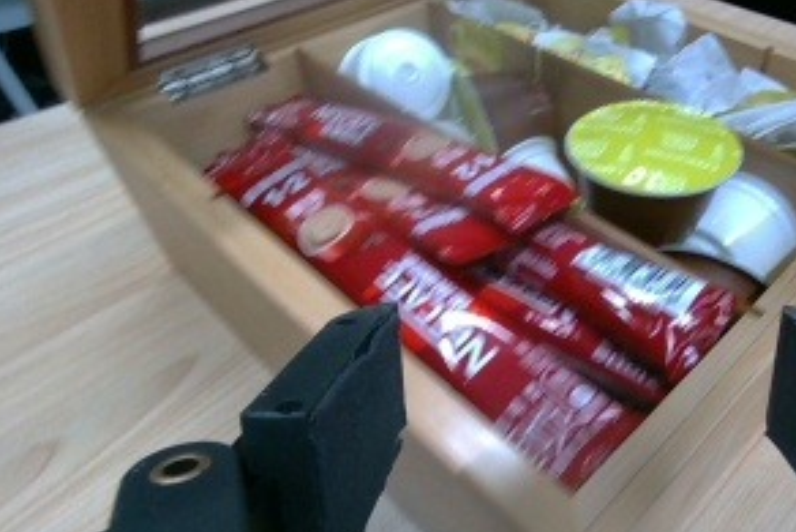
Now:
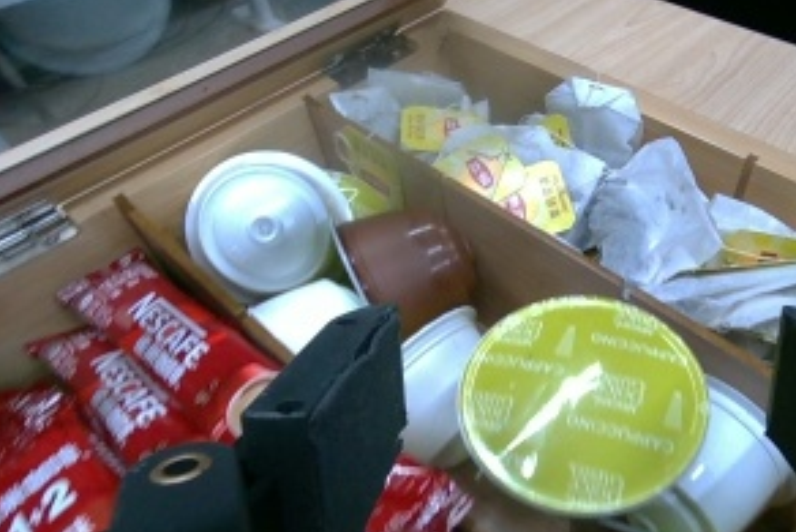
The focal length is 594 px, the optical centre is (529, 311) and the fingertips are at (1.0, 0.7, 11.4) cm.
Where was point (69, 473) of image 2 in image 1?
[301, 171]
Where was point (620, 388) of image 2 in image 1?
[680, 140]
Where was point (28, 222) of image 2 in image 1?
[232, 59]
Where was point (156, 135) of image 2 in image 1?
[327, 8]
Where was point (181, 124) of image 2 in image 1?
[344, 3]
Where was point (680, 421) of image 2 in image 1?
[720, 158]
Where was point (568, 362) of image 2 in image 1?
[643, 126]
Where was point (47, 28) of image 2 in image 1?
out of view
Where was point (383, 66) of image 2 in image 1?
out of view
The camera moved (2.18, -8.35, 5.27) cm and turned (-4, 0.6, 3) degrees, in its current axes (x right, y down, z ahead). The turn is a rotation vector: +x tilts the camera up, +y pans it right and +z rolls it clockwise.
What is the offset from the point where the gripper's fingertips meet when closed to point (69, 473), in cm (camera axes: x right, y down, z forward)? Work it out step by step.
In image 1: (301, 171)
Lens distortion: small
Without the rotation = (301, 171) rotated by (4, -0.6, -3) degrees = (281, 138)
Parallax in y = 138 − 473 = -335 px
Pixels from centre = 138 − 311 = -173 px
Depth = (focal length × move down − pixels from centre × move ahead) / parallax = (594 × (-8.35) − (-173) × 5.27) / (-335) = (-4959.9 − (-911.71)) / (-335) = -4048.19 / (-335) = 12.1 cm
Right of the camera = (x − centre x) × depth / focal length = (69 − 529) × 12.1 / 594 = -9.4 cm
Down from the camera = (y − centre y) × depth / focal length = (473 − 311) × 12.1 / 594 = 3.3 cm
Offset = (right, down, depth) − fingertips = (-9.4, 3.3, 12.1) − (1.0, 0.7, 11.4) = (-10.4, 2.6, 0.7) cm
Between the fingers? no
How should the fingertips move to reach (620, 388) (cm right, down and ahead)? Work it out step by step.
In image 1: (680, 140)
Lens distortion: small
Without the rotation = (680, 140) rotated by (4, -0.6, -3) degrees = (666, 87)
Parallax in y = 87 − 388 = -301 px
Pixels from centre = 87 − 311 = -224 px
Depth = (focal length × move down − pixels from centre × move ahead) / parallax = (594 × (-8.35) − (-224) × 5.27) / (-301) = (-4959.9 − (-1180.48)) / (-301) = -3779.42 / (-301) = 12.6 cm
Right of the camera = (x − centre x) × depth / focal length = (620 − 529) × 12.6 / 594 = 1.9 cm
Down from the camera = (y − centre y) × depth / focal length = (388 − 311) × 12.6 / 594 = 1.6 cm
Offset = (right, down, depth) − fingertips = (1.9, 1.6, 12.6) − (1.0, 0.7, 11.4) = (0.9, 0.9, 1.2) cm
Between the fingers? maybe
